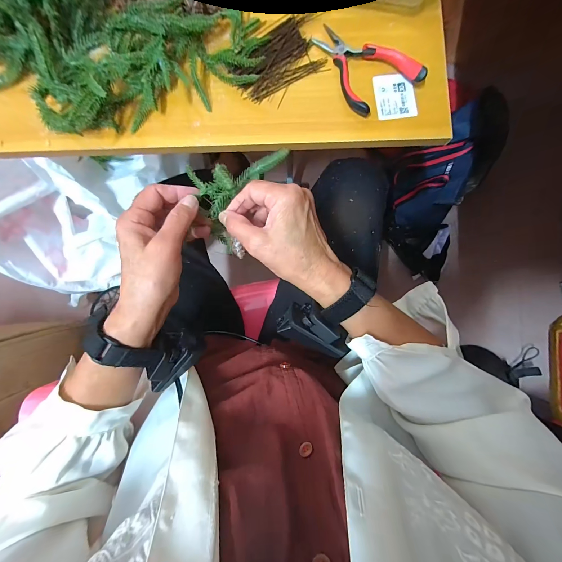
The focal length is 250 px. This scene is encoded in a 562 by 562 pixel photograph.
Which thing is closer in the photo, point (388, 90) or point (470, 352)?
point (388, 90)

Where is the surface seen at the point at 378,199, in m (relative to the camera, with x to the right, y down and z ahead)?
(0.138, -0.116, 0.361)

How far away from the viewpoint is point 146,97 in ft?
1.019

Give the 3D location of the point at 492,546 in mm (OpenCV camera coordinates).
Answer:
(127, 159, 153)

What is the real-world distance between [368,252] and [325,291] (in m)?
0.166

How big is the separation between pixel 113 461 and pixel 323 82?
1.612 ft

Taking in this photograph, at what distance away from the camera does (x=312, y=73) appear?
0.327 meters

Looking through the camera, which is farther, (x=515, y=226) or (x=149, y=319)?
(x=515, y=226)

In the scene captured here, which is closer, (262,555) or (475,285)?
(262,555)

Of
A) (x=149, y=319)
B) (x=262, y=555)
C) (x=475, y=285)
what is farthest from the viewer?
(x=475, y=285)

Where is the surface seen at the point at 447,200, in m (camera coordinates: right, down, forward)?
(0.369, -0.179, 0.563)

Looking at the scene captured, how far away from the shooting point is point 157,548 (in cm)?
14.9

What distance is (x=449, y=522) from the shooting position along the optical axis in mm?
166

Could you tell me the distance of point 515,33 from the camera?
679 mm

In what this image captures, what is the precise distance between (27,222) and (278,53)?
0.642m

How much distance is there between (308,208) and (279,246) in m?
0.043

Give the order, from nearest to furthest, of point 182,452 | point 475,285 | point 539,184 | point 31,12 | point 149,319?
point 182,452, point 149,319, point 31,12, point 539,184, point 475,285

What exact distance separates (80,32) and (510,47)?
3.309 ft

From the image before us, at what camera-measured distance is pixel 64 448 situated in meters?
0.226

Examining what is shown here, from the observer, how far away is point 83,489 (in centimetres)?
23.7

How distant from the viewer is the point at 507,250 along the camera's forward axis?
72.5 centimetres

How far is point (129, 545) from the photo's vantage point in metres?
0.161

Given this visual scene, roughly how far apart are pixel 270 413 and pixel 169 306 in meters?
0.146
